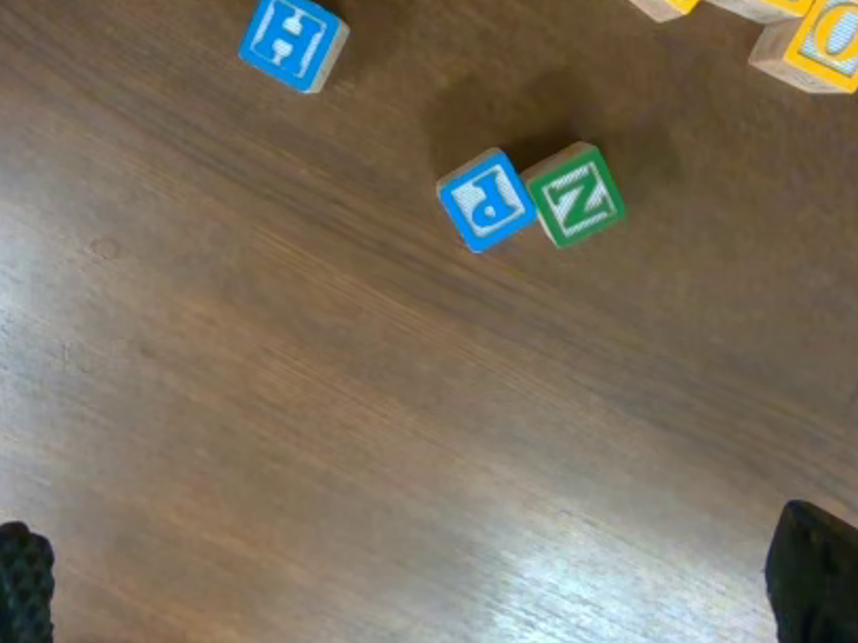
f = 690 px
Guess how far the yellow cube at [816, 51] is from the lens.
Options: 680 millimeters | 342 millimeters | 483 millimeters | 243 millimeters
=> 243 millimeters
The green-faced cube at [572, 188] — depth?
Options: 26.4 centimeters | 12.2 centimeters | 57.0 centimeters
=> 26.4 centimeters
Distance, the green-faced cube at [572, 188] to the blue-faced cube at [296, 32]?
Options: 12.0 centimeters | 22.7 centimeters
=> 12.0 centimeters
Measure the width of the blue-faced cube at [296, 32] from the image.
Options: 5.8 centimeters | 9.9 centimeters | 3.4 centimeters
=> 3.4 centimeters
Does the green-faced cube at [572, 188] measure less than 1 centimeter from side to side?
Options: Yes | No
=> No
